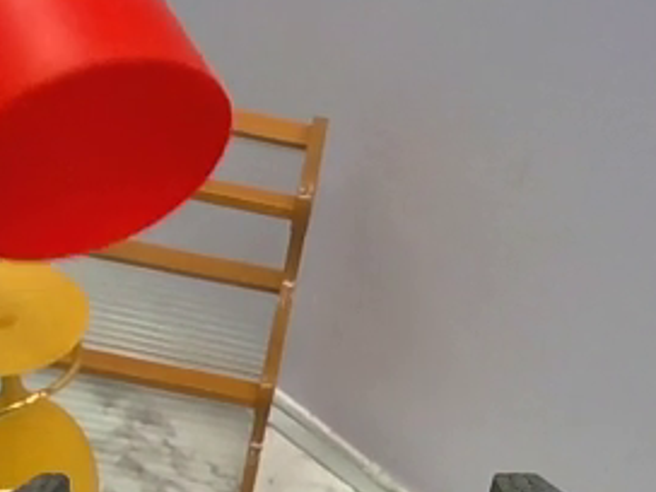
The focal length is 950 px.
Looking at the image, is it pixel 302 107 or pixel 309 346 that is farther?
pixel 309 346

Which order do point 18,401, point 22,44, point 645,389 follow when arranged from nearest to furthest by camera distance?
point 22,44, point 18,401, point 645,389

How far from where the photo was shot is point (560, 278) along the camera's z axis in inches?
25.54

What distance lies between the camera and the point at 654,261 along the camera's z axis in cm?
60.0

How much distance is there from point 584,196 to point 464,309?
14.0 cm

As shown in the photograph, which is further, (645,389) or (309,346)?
(309,346)

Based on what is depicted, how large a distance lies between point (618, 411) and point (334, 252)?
0.254 m

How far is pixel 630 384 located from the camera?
64.5 cm

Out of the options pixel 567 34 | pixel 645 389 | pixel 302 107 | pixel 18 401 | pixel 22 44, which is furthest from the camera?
pixel 302 107

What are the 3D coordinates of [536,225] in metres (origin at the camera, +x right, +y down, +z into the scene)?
(0.140, -0.012, 0.644)

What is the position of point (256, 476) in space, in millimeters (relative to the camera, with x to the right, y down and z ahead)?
(-57, 185, 748)

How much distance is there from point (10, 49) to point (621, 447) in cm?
55.1

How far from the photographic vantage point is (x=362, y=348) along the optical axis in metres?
0.795

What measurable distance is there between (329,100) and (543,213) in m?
0.182

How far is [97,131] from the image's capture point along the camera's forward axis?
252mm

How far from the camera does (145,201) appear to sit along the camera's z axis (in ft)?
0.924

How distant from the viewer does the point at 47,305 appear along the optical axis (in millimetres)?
429

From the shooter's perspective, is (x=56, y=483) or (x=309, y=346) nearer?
(x=56, y=483)

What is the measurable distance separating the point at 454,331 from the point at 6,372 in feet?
1.332

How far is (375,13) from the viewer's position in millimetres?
661

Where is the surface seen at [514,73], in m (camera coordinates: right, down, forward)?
(0.117, -0.106, 0.612)

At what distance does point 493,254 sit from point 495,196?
44 mm

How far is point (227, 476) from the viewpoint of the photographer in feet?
2.606
